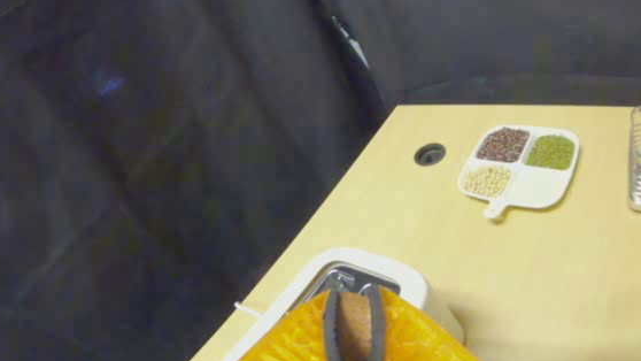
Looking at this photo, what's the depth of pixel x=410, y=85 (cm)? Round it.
It's about 83cm away.
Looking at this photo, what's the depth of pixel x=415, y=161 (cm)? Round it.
It's about 61cm away.
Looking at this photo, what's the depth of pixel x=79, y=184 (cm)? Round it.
It's about 55cm away.
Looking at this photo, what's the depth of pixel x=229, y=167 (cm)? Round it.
It's about 73cm away.
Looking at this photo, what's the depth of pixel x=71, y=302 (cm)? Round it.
It's about 54cm away.
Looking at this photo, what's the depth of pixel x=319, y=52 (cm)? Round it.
It's about 82cm away.
